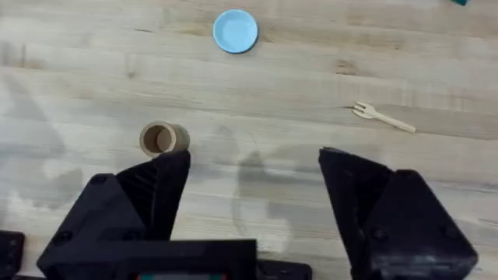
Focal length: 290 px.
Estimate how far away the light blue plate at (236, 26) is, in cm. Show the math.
Physical size ≈ 7.8 cm
Edges: (213, 31), (257, 31)
Size in pixels = 257 - 213 = 44 px
Depth = focal length * physical size / size in pixels = 290 * 7.8 / 44 = 51.4 cm
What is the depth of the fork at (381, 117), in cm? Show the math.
Physical size ≈ 11.4 cm
Edges: (353, 106), (414, 130)
Size in pixels = sqrt((414 - 353)^2 + (130 - 106)^2) = 66 px
Depth = focal length * physical size / size in pixels = 290 * 11.4 / 66 = 50.1 cm
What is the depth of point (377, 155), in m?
0.50
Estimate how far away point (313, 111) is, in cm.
50.3
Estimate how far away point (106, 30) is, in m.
0.52
